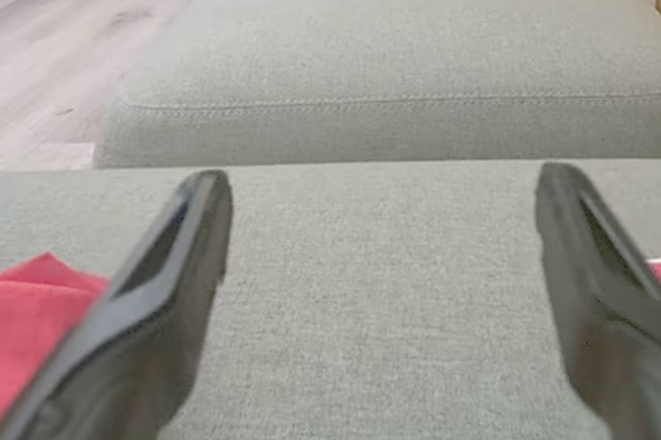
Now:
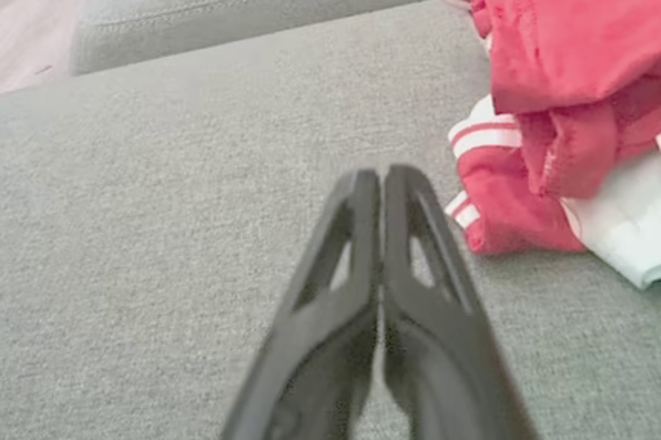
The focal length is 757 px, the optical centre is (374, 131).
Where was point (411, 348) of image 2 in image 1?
on the gripper
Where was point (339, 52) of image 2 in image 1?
[389, 217]
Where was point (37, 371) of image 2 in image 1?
out of view
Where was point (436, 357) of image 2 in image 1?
on the gripper
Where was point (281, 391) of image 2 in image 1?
on the gripper
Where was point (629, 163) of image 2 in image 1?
out of view
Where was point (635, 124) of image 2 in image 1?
out of view
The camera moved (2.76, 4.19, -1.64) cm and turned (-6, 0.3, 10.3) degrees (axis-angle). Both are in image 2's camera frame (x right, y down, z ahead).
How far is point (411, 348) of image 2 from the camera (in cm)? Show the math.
Same point in image 1: it moves with the camera, so can't triangulate
Depth ≈ 7.5 cm
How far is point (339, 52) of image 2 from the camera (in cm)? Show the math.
Same point in image 1: (389, 217)
Lens distortion: small
Corrected for the turn = (389, 217) rotated by (6, -0.3, -10.3) degrees = (393, 134)
Disparity in y = 134 - 52 = 82 px
Pixels from centre = 134 - 131 = 3 px
Depth = (focal length · move down - pixels from centre · move ahead) / disparity = (757 · 4.19 - 3 · (-1.64)) / 82 = (3171.83 - (-4.92)) / 82 = 3176.75 / 82 = 38.7 cm
